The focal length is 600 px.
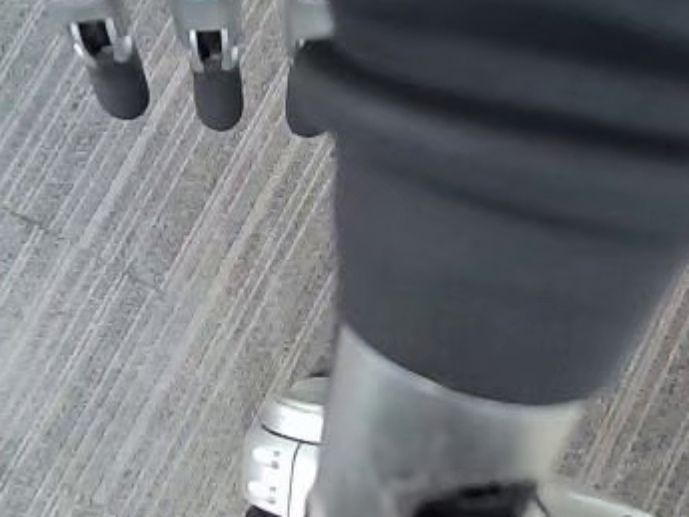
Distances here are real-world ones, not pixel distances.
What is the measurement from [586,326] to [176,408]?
0.55m

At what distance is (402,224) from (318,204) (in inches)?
20.26

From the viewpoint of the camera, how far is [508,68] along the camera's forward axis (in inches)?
2.21

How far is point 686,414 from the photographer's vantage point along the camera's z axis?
2.098 feet

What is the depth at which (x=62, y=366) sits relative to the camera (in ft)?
1.85

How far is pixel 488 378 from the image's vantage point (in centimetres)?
7.0

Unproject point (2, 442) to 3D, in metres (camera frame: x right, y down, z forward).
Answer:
(-0.315, 0.169, 0.560)

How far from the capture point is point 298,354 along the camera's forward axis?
1.881ft

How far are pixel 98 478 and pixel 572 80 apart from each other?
60.4cm

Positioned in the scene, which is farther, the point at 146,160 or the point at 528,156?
the point at 146,160

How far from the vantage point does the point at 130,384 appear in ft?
1.86

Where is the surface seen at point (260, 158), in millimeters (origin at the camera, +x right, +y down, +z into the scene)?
(-79, -98, 574)

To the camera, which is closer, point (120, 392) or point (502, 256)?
point (502, 256)

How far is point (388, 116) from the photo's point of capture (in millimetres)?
60

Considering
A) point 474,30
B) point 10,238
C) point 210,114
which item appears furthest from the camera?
point 10,238

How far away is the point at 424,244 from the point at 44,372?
1.919 feet

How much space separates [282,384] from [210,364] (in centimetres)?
7.0

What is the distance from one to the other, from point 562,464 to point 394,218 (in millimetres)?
635

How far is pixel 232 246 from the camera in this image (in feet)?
1.88

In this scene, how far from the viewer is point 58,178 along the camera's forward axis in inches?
22.28

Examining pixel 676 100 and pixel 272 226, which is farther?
pixel 272 226

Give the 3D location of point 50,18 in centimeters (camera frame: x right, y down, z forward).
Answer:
(-29.4, -24.1, 57.0)

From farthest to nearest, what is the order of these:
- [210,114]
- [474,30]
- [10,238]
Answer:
[10,238]
[210,114]
[474,30]
